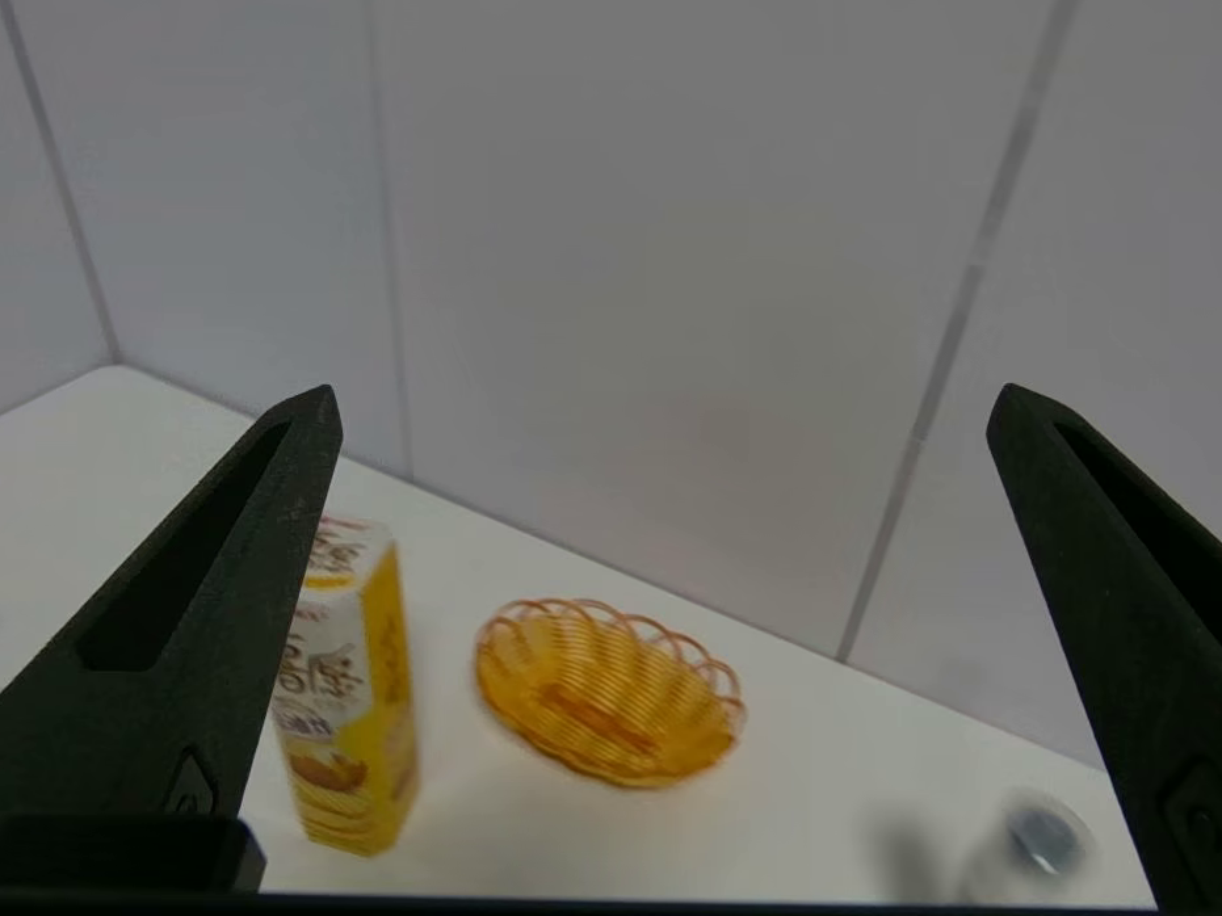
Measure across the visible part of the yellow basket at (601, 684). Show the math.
Physical size ≈ 18.2 cm
Edges: (476, 649), (736, 736)
Size in pixels = √((736 - 476)² + (736 - 649)²) = 274 px
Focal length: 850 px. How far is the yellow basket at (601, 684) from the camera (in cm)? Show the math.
Depth = focal length × physical size / size in pixels = 850 × 18.2 / 274 = 56.5 cm
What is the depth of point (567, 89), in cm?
50.5
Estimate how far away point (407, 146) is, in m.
0.585
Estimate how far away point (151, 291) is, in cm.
83.4
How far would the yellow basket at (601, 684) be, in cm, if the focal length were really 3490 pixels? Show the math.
Depth = focal length × physical size / size in pixels = 3490 × 18.2 / 274 = 231.8 cm
